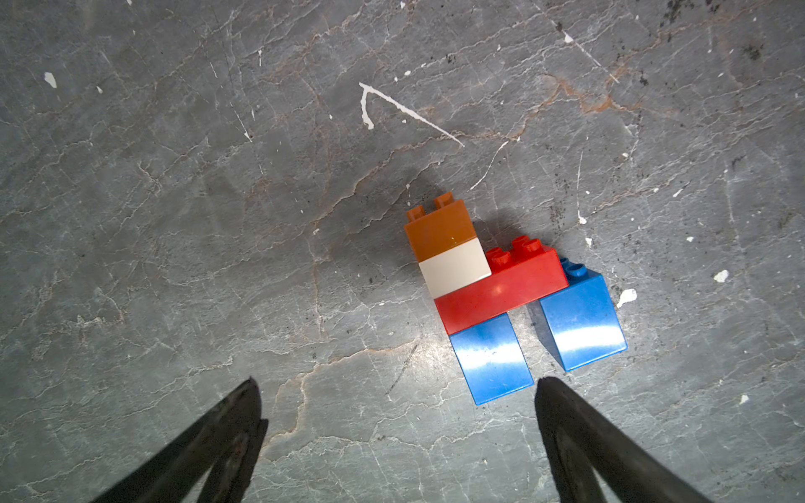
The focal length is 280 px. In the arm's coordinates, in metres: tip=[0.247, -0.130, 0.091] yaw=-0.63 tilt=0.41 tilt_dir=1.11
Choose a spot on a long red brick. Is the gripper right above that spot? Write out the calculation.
Long red brick: at (500, 291)
Spot straight below the gripper: (411, 320)
Gap right in the image ≈ 0.044 m
Gap up in the image ≈ 0.025 m
Image right, in the arm's axes = (cos(yaw), sin(yaw)) = (cos(-0.63), sin(-0.63)) = (0.808, -0.589)
Image up, in the arm's axes = (-sin(yaw), cos(yaw)) = (0.589, 0.808)
Move = gap right * image right + gap up * image up = 0.044 * (0.808, -0.589) + 0.025 * (0.589, 0.808) = (0.050, -0.006) m
Target = tip + move = (0.247, -0.130) + (0.050, -0.006) = (0.297, -0.136) m
Length of the move = sqrt(0.050^2 + (-0.006)^2) = 0.050 m
Lined up (within 0.02 m)? 0.050 >= 0.02, so no
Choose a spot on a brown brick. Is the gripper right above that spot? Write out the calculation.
Brown brick: at (438, 228)
Spot straight below the gripper: (411, 320)
Gap right in the image ≈ 0.014 m
Gap up in the image ≈ 0.054 m
Image right, in the arm's axes = (cos(yaw), sin(yaw)) = (cos(-0.63), sin(-0.63)) = (0.808, -0.589)
Image up, in the arm's axes = (-sin(yaw), cos(yaw)) = (0.589, 0.808)
Move = gap right * image right + gap up * image up = 0.014 * (0.808, -0.589) + 0.054 * (0.589, 0.808) = (0.043, 0.035) m
Target = tip + move = (0.247, -0.130) + (0.043, 0.035) = (0.290, -0.095) m
Length of the move = sqrt(0.043^2 + 0.035^2) = 0.055 m
Lined up (within 0.02 m)? 0.055 >= 0.02, so no
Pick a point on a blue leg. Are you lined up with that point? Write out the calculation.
Blue leg: at (492, 360)
Spot straight below the gripper: (411, 320)
Gap right in the image ≈ 0.041 m
Gap up in the image ≈ -0.009 m
Image right, in the arm's axes = (cos(yaw), sin(yaw)) = (cos(-0.63), sin(-0.63)) = (0.808, -0.589)
Image up, in the arm's axes = (-sin(yaw), cos(yaw)) = (0.589, 0.808)
Move = gap right * image right + gap up * image up = 0.041 * (0.808, -0.589) + (-0.009) * (0.589, 0.808) = (0.028, -0.031) m
Target = tip + move = (0.247, -0.130) + (0.028, -0.031) = (0.275, -0.161) m
Length of the move = sqrt(0.028^2 + (-0.031)^2) = 0.042 m
Lined up (within 0.02 m)? 0.042 >= 0.02, so no
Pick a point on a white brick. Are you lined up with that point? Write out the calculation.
White brick: at (455, 273)
Spot straight below the gripper: (411, 320)
Gap right in the image ≈ 0.023 m
Gap up in the image ≈ 0.033 m
Image right, in the arm's axes = (cos(yaw), sin(yaw)) = (cos(-0.63), sin(-0.63)) = (0.808, -0.589)
Image up, in the arm's axes = (-sin(yaw), cos(yaw)) = (0.589, 0.808)
Move = gap right * image right + gap up * image up = 0.023 * (0.808, -0.589) + 0.033 * (0.589, 0.808) = (0.038, 0.013) m
Target = tip + move = (0.247, -0.130) + (0.038, 0.013) = (0.285, -0.117) m
Length of the move = sqrt(0.038^2 + 0.013^2) = 0.040 m
Lined up (within 0.02 m)? 0.040 >= 0.02, so no
